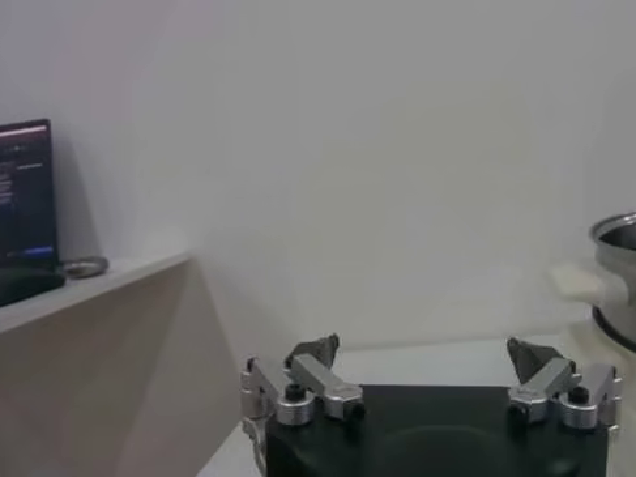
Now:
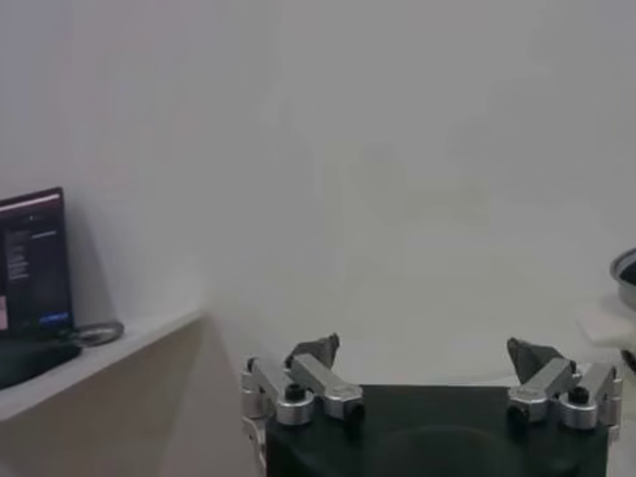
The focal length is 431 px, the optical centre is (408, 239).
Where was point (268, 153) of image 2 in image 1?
[262, 99]
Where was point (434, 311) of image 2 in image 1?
[418, 270]
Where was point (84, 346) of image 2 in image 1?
[67, 278]
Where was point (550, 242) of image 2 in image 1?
[539, 210]
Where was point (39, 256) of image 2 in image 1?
[25, 188]
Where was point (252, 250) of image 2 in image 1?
[242, 197]
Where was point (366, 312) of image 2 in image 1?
[351, 267]
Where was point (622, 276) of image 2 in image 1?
[601, 238]
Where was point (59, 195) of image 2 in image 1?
[46, 127]
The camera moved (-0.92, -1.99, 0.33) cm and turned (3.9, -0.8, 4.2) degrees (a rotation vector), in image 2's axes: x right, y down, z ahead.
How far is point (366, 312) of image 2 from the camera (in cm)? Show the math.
Same point in image 1: (351, 267)
Lens distortion: small
With the camera's turn undone = (351, 267) rotated by (-3.9, 0.8, -4.2) degrees = (360, 300)
Shift in y = 300 - 312 = -12 px
Pixels from centre = 300 - 239 = 61 px
Depth = (focal length * move down - pixels from centre * move ahead) / shift = (431 * (-1.99) - 61 * 0.33) / (-12) = (-857.69 - 20.13) / (-12) = -877.82 / (-12) = 73.2 cm
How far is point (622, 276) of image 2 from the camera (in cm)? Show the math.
Same point in image 1: (601, 238)
Lens distortion: small
With the camera's turn undone = (601, 238) rotated by (-3.9, 0.8, -4.2) degrees = (609, 253)
Shift in y = 253 - 276 = -23 px
Pixels from centre = 253 - 239 = 14 px
Depth = (focal length * move down - pixels from centre * move ahead) / shift = (431 * (-1.99) - 14 * 0.33) / (-23) = (-857.69 - 4.62) / (-23) = -862.31 / (-23) = 37.5 cm
